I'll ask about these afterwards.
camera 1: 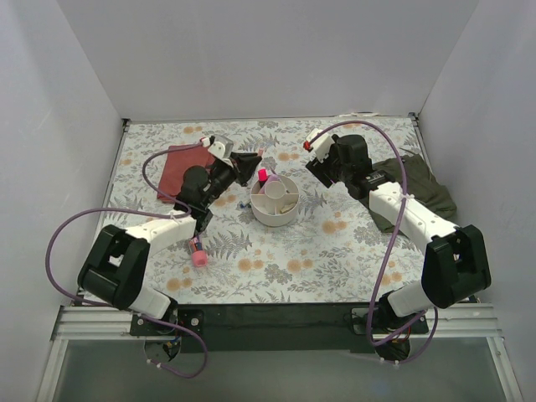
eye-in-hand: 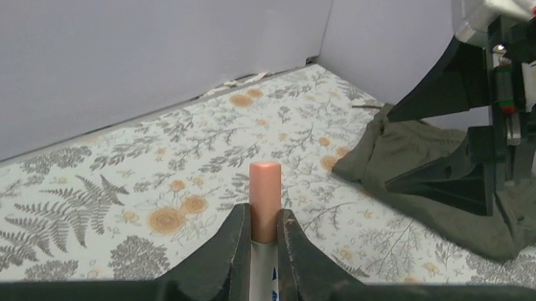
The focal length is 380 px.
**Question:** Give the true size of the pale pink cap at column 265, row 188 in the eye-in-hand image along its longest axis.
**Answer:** ~0.030 m

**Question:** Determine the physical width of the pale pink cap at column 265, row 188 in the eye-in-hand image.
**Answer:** ~0.012 m

